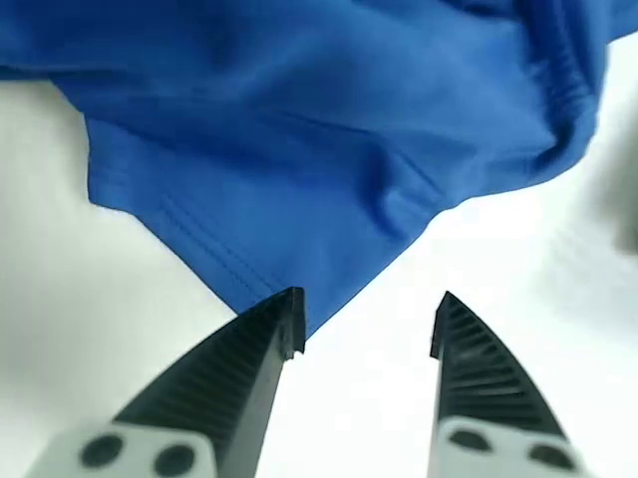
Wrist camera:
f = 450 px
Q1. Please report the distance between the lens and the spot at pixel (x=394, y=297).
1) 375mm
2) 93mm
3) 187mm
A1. 3) 187mm

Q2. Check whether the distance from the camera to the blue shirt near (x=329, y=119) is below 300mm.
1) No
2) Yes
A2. 2) Yes

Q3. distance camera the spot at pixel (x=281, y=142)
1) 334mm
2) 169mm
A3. 2) 169mm

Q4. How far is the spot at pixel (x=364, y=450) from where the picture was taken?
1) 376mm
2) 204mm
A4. 2) 204mm

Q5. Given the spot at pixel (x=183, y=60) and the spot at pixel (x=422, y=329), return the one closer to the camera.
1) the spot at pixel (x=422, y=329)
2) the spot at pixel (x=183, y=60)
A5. 2) the spot at pixel (x=183, y=60)

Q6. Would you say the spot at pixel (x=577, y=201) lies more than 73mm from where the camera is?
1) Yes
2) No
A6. 1) Yes

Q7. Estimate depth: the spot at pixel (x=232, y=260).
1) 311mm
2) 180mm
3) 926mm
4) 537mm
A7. 2) 180mm

